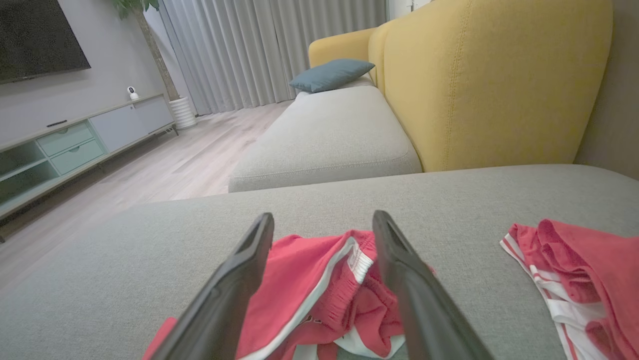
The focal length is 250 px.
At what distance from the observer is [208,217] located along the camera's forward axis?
1.479 ft

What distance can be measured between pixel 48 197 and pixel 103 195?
73.9cm

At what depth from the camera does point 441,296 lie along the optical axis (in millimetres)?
67

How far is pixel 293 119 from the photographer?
1.04 meters

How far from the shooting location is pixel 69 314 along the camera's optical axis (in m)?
0.31

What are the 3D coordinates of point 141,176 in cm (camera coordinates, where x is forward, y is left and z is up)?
(193.2, 142.7, 18.7)

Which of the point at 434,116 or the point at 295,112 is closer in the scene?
the point at 434,116

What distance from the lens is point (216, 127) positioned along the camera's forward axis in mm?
2987

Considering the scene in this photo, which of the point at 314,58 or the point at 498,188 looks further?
the point at 314,58

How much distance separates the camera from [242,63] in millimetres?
3488

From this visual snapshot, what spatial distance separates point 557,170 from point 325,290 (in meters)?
0.48

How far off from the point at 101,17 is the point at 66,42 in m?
0.65

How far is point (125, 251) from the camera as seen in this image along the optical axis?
0.41 metres

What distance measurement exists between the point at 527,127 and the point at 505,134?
1.62 inches

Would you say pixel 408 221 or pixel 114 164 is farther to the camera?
pixel 114 164

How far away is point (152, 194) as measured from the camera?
1.57 m

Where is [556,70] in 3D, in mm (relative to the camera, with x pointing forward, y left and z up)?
(426, -433, 237)

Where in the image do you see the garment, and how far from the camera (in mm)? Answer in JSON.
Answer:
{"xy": [309, 289], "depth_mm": 188}
